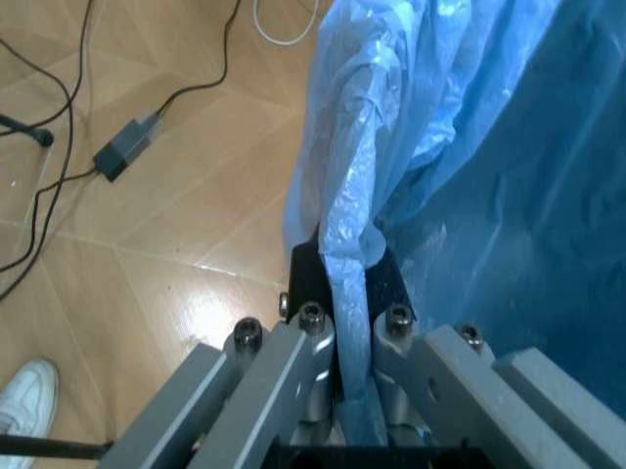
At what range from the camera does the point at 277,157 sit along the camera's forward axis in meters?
0.87

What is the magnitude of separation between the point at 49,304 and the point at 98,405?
20.3cm

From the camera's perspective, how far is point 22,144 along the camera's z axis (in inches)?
29.88

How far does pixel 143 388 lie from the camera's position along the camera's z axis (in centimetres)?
68.8

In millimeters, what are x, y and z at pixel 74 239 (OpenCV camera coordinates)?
(-555, 10, 732)

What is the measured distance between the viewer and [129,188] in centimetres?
78.2

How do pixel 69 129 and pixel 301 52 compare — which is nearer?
pixel 69 129

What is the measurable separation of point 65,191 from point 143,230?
0.20 metres

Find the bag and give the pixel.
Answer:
(460, 147)

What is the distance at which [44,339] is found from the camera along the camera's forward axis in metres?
0.68

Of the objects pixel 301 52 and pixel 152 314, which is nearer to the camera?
pixel 152 314

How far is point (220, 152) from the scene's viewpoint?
846 millimetres

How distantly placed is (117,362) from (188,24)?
0.71 meters

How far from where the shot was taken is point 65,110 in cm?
79.6

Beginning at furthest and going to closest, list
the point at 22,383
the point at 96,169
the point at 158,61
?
the point at 158,61, the point at 96,169, the point at 22,383

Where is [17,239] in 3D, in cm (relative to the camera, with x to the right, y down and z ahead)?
(-66.7, 1.0, 70.8)

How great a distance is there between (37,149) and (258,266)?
1.883 feet

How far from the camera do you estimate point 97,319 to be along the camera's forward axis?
27.68 inches
